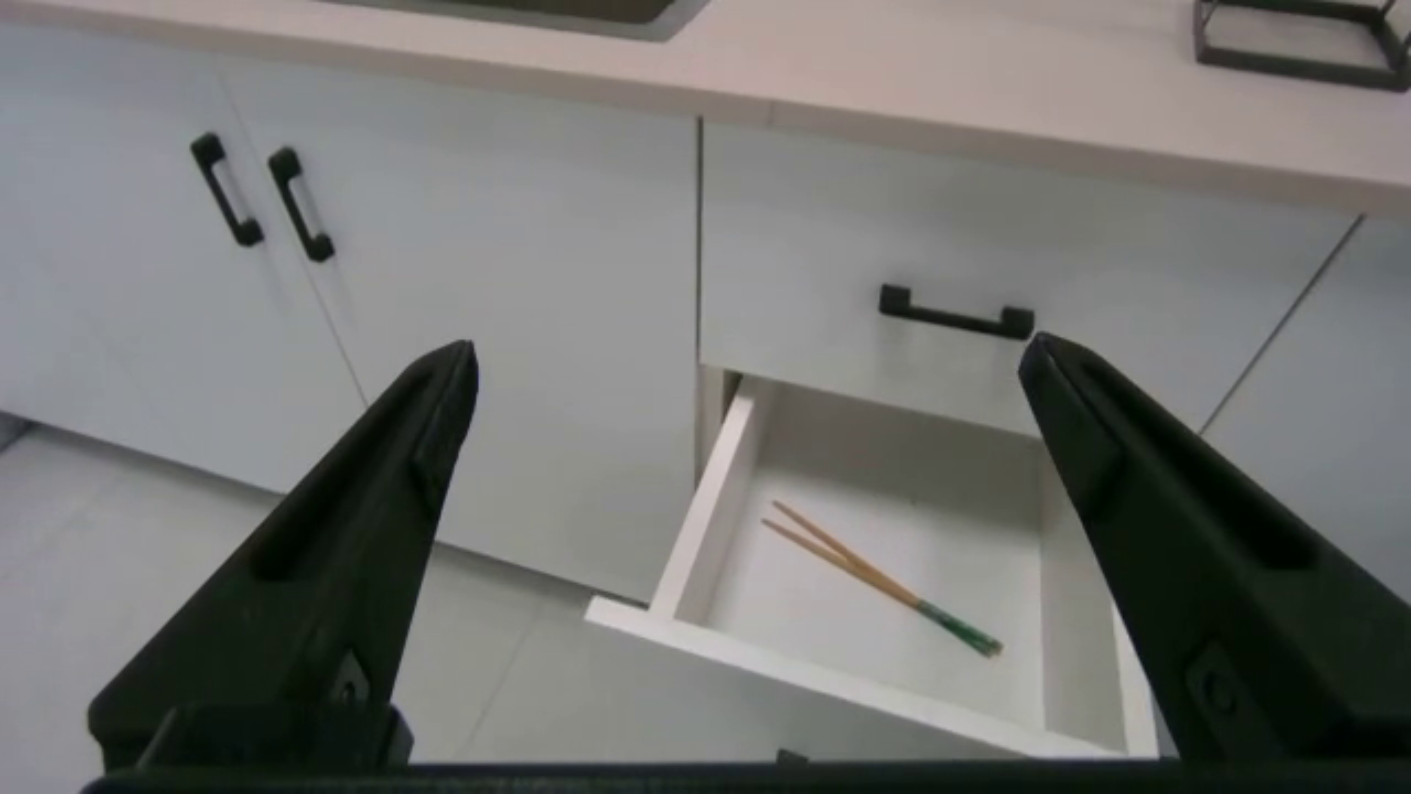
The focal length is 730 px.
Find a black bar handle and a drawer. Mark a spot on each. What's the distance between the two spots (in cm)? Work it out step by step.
Black bar handle: at (208, 151), depth: about 59.9 cm
Drawer: at (1158, 274), depth: about 44.8 cm
Gap in the image plane: about 70.4 cm
Depth gap = 59.9 - 44.8 = 15.1 cm
Distance = sqrt(gap in the image plane^2 + depth gap^2) = sqrt(70.4^2 + 15.1^2) = 72.0 cm
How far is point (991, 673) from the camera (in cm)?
61.2
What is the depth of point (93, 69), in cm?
58.7
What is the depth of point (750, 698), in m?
0.457
